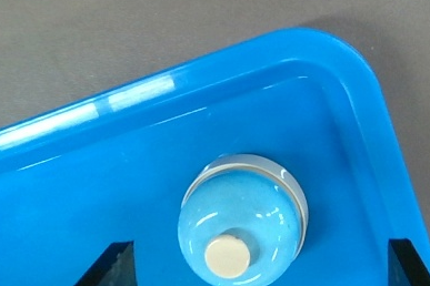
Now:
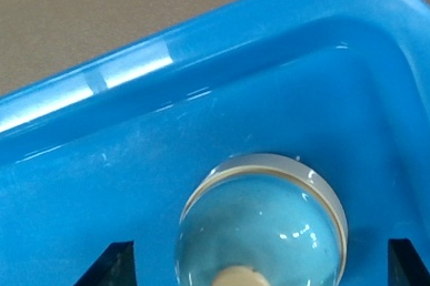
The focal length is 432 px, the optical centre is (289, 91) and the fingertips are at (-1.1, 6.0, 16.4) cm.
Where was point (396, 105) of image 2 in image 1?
[342, 121]
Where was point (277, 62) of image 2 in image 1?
[256, 87]
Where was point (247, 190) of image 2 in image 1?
[233, 181]
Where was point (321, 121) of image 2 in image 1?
[288, 130]
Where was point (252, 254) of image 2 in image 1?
[236, 228]
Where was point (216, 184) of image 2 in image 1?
[210, 177]
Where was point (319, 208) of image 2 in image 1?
[286, 196]
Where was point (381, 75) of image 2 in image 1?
[333, 99]
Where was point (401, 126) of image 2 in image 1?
[346, 135]
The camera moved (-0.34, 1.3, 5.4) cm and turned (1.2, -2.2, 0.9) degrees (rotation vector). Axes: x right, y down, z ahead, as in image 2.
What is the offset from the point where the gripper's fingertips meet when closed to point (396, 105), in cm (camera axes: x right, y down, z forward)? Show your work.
In image 1: (342, 121)
Lens distortion: small
Corrected for the turn = (342, 121) rotated by (-1.2, 2.2, -0.9) degrees = (360, 129)
Shift in x = 360 - 396 = -36 px
Pixels from centre = 360 - 289 = 71 px
Depth = (focal length × move right - pixels from centre × move ahead) / shift = (432 × (-0.34) - 71 × 5.4) / (-36) = (-146.88 - 383.4) / (-36) = -530.28 / (-36) = 14.7 cm
Right of the camera = (x - centre x) × depth / focal length = (396 - 289) × 14.7 / 432 = 3.6 cm
Down from the camera = (y - centre y) × depth / focal length = (105 - 91) × 14.7 / 432 = 0.5 cm
Offset = (right, down, depth) - fingertips = (3.6, 0.5, 14.7) - (-1.1, 6.0, 16.4) = (4.7, -5.5, -1.7) cm
Would the fingertips close on that exact spot? no
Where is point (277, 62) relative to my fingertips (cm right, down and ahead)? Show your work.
In image 1: (256, 87)
Lens distortion: small
Corrected for the turn = (256, 87) rotated by (-1.2, 2.2, -0.9) degrees = (273, 96)
Shift in y = 96 - 62 = 34 px
Pixels from centre = 96 - 91 = 5 px
Depth = (focal length × move down - pixels from centre × move ahead) / shift = (432 × 1.3 - 5 × 5.4) / 34 = (561.6 - 27) / 34 = 534.6 / 34 = 15.7 cm
Right of the camera = (x - centre x) × depth / focal length = (277 - 289) × 15.7 / 432 = -0.4 cm
Down from the camera = (y - centre y) × depth / focal length = (62 - 91) × 15.7 / 432 = -1.1 cm
Offset = (right, down, depth) - fingertips = (-0.4, -1.1, 15.7) - (-1.1, 6.0, 16.4) = (0.7, -7.1, -0.7) cm
Would the fingertips close on that exact spot? no
